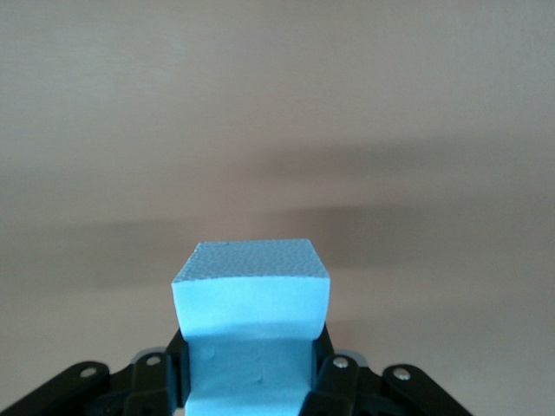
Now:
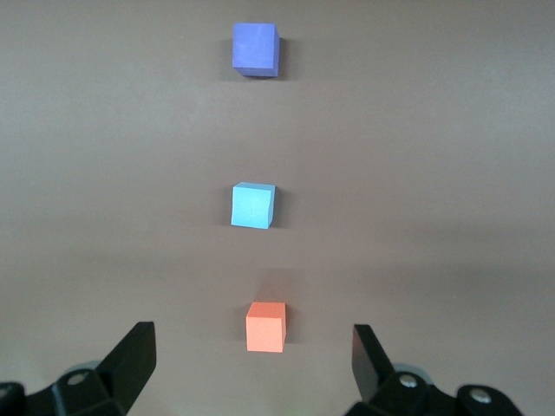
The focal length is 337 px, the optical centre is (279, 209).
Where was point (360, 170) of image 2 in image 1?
[468, 158]
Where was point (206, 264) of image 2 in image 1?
hidden
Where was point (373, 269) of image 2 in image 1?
[474, 306]
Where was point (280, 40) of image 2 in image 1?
out of view
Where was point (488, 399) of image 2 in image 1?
on the gripper
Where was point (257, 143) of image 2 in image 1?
[294, 120]
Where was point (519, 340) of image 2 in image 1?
out of view
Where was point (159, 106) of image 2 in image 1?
[86, 53]
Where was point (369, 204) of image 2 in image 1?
[478, 211]
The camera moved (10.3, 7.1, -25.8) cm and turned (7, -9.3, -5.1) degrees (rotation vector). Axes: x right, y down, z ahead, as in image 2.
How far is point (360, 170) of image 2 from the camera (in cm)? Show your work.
Match in image 1: (468, 158)
Lens distortion: small
With the camera's turn undone = (468, 158) rotated by (-7, 9.3, 5.1) degrees = (548, 217)
Parallax in x = 548 − 360 = 188 px
Pixels from centre = 548 − 279 = 269 px
Depth = (focal length × move right − pixels from centre × move ahead) / parallax = (337 × 10.3 − 269 × (-25.8)) / 188 = (3471.1 − (-6940.2)) / 188 = 10411.3 / 188 = 55.4 cm
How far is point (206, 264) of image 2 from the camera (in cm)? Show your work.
Match in image 1: hidden, so can't triangulate
Depth ≈ 61.0 cm
